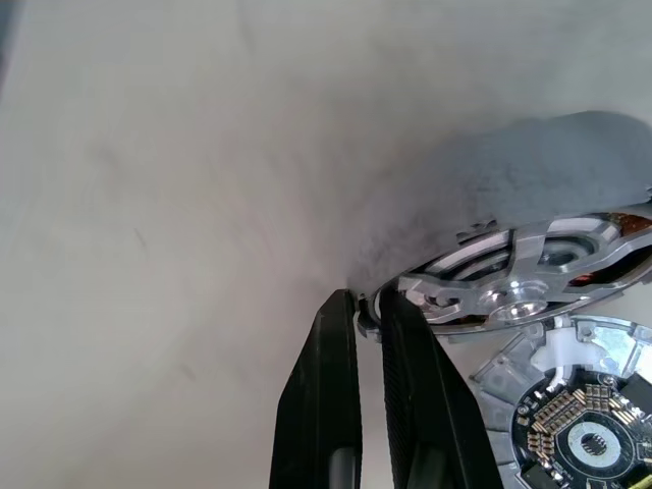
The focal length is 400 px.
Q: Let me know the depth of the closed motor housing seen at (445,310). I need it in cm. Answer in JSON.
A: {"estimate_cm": null}
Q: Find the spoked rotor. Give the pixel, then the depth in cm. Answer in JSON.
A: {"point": [530, 280], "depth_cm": 9.5}
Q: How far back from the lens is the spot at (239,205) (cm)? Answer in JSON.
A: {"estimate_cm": 13.1}
